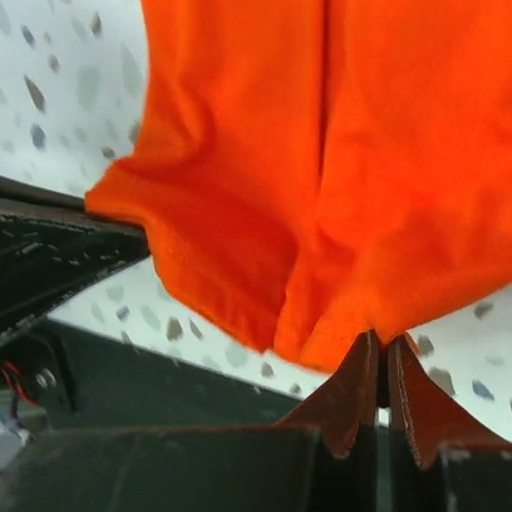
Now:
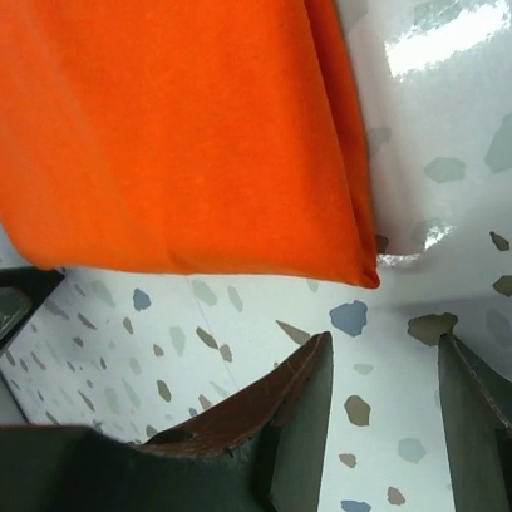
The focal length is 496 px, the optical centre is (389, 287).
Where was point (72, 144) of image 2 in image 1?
out of view
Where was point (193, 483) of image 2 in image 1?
on the gripper
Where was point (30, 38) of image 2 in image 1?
out of view
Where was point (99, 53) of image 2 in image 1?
out of view
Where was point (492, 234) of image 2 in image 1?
out of view
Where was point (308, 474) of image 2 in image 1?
on the gripper
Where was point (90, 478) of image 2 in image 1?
on the gripper
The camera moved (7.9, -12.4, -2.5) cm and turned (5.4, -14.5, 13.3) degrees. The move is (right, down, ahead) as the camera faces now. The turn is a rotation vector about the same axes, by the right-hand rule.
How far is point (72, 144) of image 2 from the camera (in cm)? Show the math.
Match in image 1: out of view, so can't triangulate
Depth ≈ 17.9 cm
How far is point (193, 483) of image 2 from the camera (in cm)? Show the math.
Match in image 1: it moves with the camera, so can't triangulate
Depth ≈ 4.7 cm
